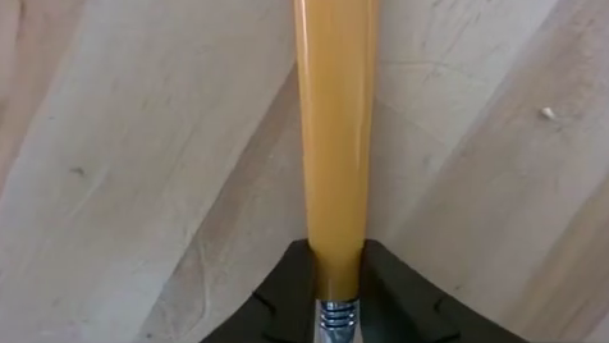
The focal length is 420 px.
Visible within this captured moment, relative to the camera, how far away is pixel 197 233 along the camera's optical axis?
0.09 m

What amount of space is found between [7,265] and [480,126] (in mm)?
109

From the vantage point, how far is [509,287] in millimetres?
105

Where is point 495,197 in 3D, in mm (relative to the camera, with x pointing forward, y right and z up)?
(98, 45, -6)

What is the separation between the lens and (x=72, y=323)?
0.313ft

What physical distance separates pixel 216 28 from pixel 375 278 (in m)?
0.06

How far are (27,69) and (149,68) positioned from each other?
23 mm

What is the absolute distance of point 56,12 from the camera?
77 mm

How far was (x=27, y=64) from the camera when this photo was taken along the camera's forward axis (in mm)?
79

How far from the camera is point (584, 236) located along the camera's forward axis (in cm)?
10.3

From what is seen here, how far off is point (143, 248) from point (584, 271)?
11.0cm

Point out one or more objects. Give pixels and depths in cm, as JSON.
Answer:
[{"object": "yellow-handled utensil", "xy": [335, 104], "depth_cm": 8.1}]

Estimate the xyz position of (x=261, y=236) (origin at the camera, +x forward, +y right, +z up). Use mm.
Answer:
(93, -10, -15)

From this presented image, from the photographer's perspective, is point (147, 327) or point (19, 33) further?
point (147, 327)

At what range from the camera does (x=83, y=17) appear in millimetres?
77

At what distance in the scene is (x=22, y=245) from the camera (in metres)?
0.09
